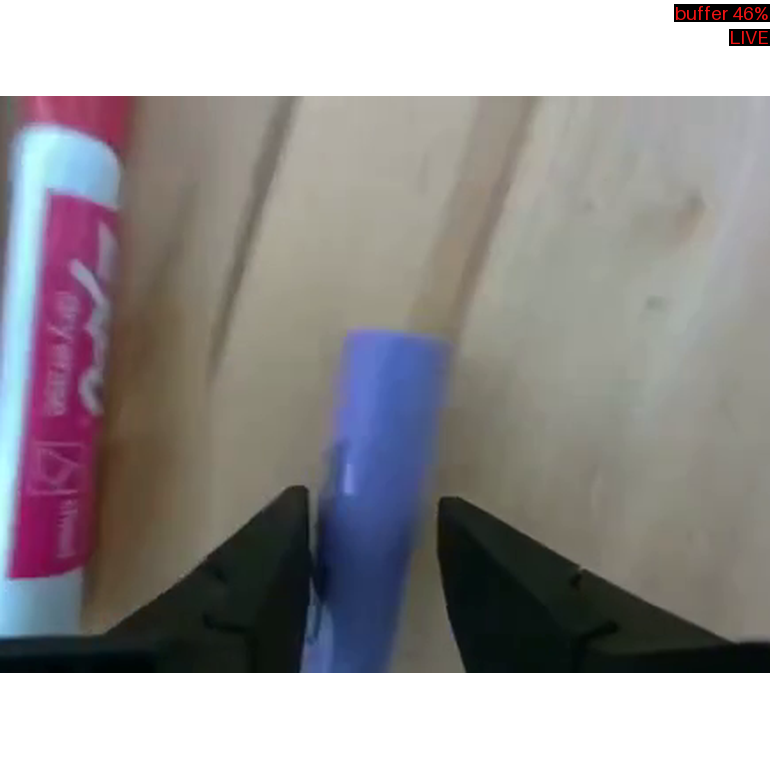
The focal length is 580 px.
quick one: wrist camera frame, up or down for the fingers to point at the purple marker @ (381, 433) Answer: Up
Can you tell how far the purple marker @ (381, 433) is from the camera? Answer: 9.4 cm
